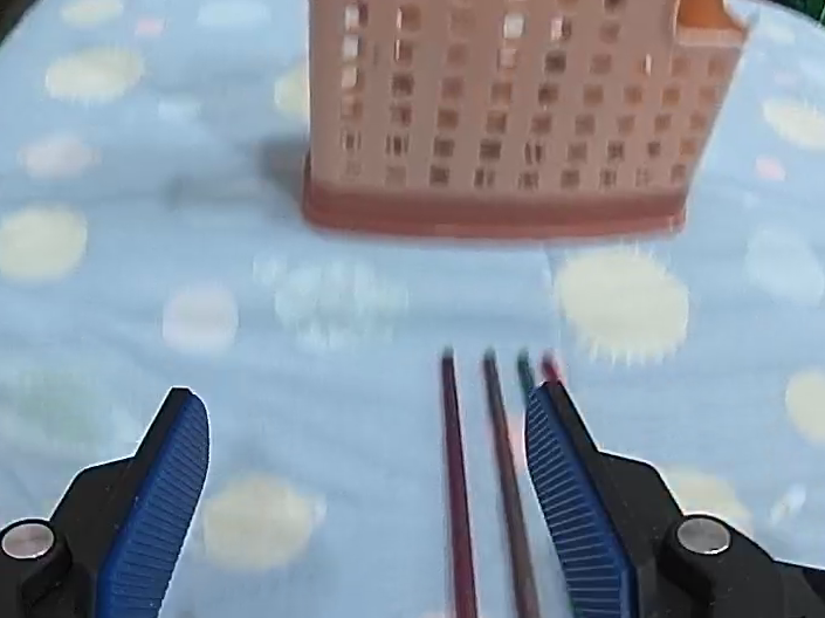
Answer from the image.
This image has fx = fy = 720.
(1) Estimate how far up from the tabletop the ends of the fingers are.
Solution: 108 mm
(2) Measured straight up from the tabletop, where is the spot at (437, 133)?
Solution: 54 mm
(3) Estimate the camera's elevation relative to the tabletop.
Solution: 221 mm
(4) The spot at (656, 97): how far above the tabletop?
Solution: 76 mm
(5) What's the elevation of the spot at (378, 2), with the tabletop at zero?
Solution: 109 mm
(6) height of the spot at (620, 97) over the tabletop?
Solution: 76 mm
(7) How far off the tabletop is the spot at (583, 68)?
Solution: 89 mm
